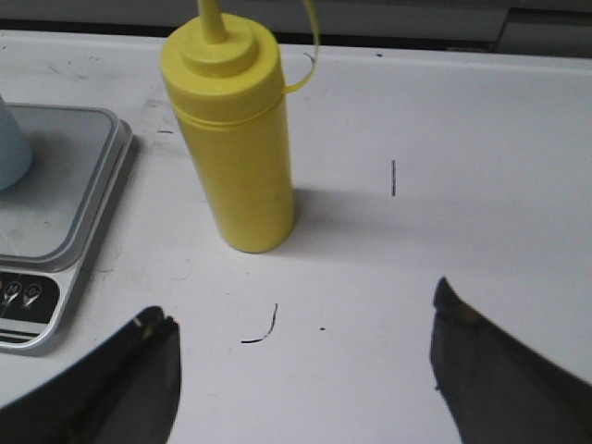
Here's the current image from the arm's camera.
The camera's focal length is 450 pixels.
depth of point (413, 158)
approx. 40.1 cm
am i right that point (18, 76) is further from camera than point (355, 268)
yes
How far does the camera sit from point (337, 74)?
approx. 46.2 cm
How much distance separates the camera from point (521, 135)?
approx. 41.2 cm
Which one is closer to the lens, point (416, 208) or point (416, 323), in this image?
point (416, 323)
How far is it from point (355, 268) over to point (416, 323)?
approx. 5.8 cm
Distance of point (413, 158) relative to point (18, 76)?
approx. 40.1 cm
